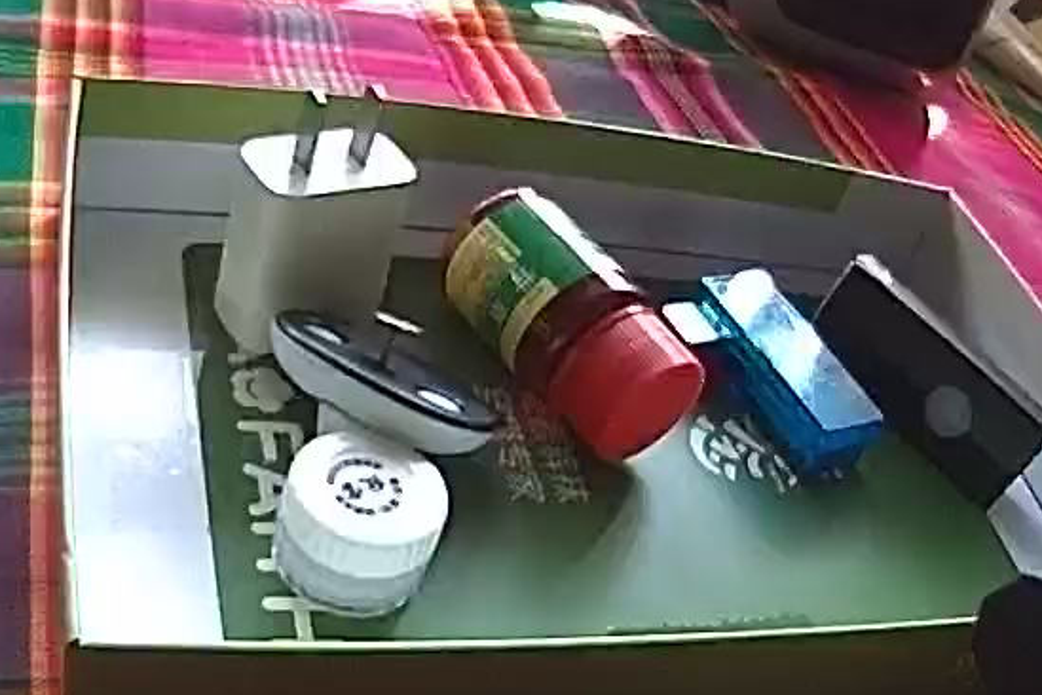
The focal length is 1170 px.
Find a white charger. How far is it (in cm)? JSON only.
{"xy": [317, 217], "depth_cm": 21.8}
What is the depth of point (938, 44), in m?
0.427
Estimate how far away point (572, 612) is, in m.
0.209
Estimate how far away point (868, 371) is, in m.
0.271
